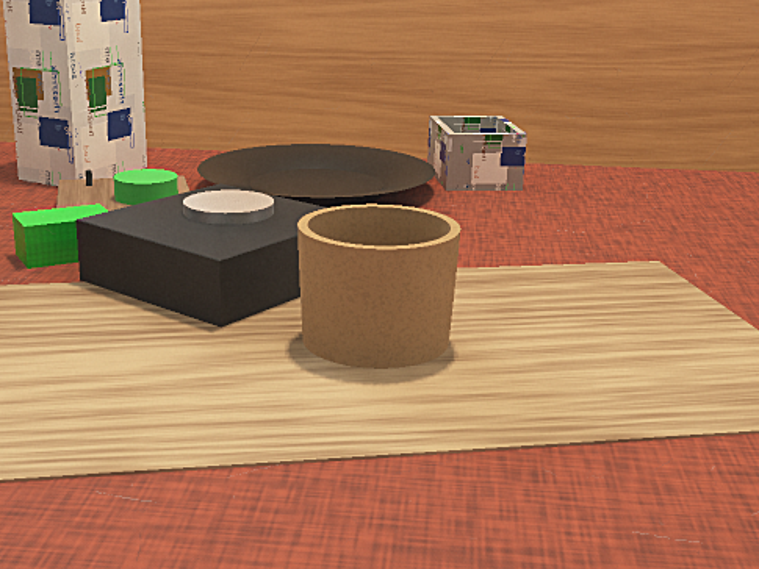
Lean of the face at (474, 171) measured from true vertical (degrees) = 0
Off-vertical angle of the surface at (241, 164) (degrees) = 72
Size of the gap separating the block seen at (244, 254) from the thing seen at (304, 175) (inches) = 2.2
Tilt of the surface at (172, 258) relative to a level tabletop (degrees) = 90
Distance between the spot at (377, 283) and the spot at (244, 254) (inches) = 3.4
